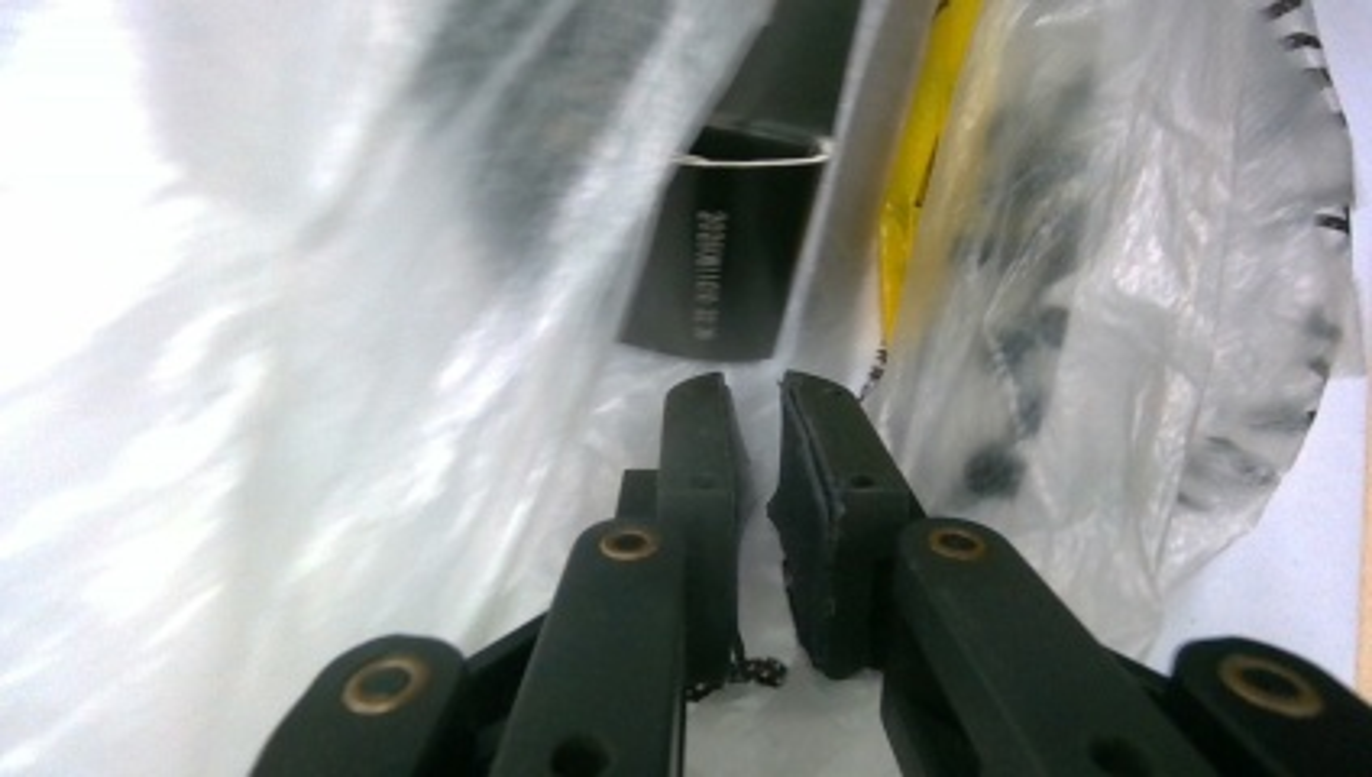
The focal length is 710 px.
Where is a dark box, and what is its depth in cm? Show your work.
Pixel: (729, 244)
Edge pixels: (685, 156), (812, 193)
Apparent span = √((812 − 685)² + (193 − 156)²) = 132 px
Actual span ≈ 2.3 cm
Distance from the camera = focal length × actual span ÷ apparent span = 710 × 2.3 ÷ 132 = 12.4 cm
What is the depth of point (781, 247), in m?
0.124
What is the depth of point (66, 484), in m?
0.121
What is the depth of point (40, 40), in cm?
15.1
